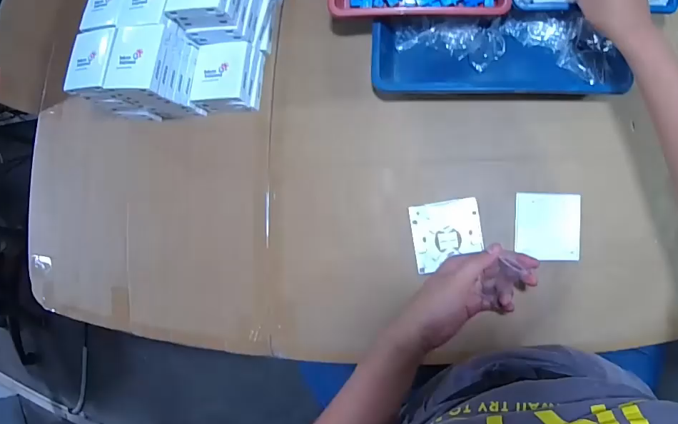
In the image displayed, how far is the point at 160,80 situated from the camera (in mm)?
516

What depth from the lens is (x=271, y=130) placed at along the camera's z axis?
2.065ft

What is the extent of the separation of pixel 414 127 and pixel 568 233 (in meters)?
0.247

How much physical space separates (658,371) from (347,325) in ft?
1.526

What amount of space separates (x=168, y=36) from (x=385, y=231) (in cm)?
38.4

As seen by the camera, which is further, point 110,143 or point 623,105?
point 110,143

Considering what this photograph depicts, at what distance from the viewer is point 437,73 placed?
55.7 cm

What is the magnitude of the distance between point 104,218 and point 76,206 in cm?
8.2

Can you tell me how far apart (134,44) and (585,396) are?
63.5cm

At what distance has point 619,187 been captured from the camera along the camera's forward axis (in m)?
0.494

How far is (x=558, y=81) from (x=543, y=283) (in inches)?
10.70

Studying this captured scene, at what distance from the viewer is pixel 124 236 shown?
0.679 m

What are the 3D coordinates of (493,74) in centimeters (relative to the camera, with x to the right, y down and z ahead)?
(20.1, -18.3, 53.7)

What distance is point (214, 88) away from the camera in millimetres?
587

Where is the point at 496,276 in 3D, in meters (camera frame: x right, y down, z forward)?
(0.178, 0.077, 0.481)

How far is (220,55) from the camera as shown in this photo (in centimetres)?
59.1

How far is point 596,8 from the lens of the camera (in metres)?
0.379

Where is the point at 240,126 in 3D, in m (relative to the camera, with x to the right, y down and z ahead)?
(-0.151, -0.121, 0.642)

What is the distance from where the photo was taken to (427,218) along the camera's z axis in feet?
1.818
